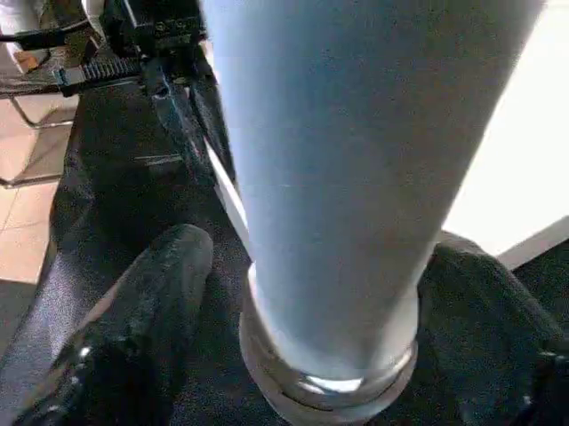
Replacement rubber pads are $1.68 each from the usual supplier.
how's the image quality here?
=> grainy and a bit soft
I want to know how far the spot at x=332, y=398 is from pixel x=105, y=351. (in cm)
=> 5.7
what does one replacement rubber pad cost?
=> Each pad costs $1.68.
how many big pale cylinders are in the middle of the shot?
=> just one
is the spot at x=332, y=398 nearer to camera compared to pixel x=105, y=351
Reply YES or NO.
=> NO
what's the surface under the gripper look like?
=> dark, black-looking surface
